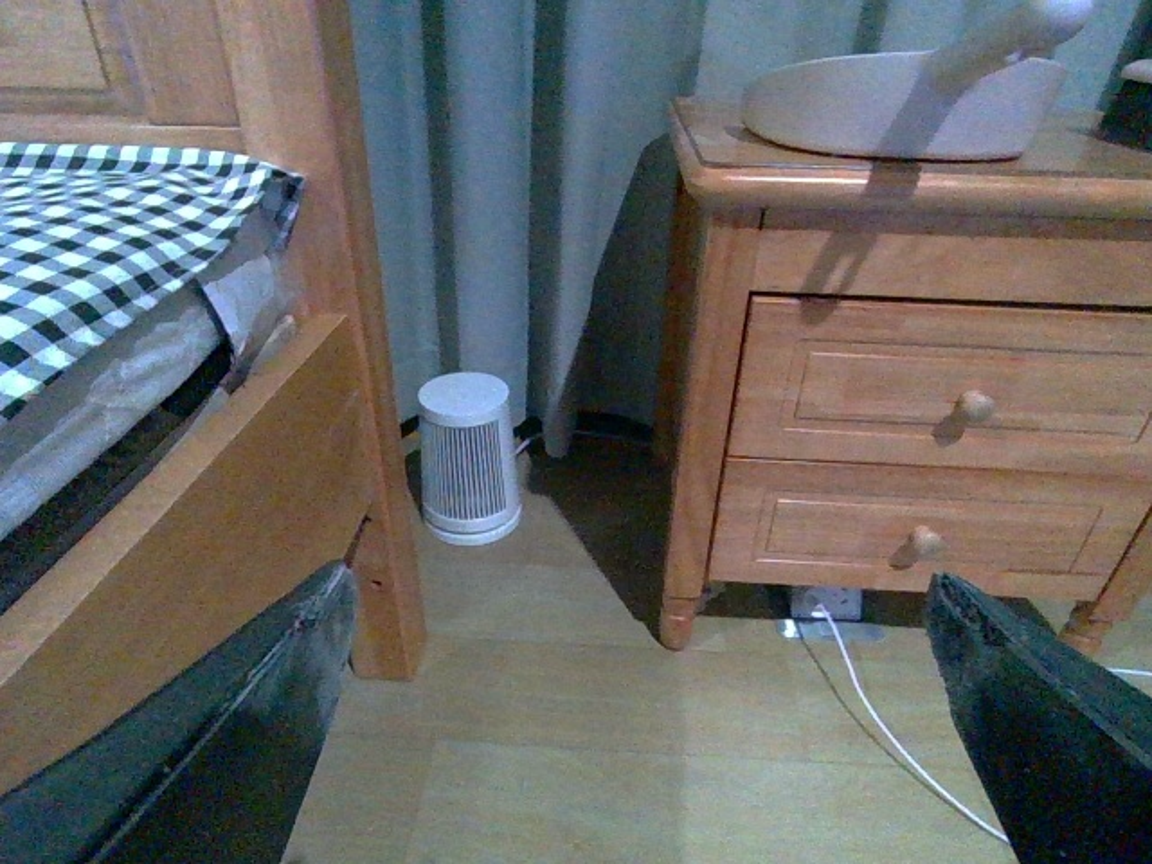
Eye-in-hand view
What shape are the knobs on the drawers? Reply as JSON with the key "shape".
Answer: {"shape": "round"}
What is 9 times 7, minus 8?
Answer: It's 55
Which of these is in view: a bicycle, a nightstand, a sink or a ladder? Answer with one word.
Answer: Nightstand
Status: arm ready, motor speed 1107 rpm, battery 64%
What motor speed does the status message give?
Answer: 1107 rpm
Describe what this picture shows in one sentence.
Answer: A bedroom corner with a wooden bed on the left, a wooden bedside cabinet on the right, and a small white slatted device on the floor in front of a curtain, seen between two dark gripper fingers.
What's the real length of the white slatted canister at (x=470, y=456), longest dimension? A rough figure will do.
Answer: Roughly 22 centimetres
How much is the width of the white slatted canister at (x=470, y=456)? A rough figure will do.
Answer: Roughly 11 centimetres
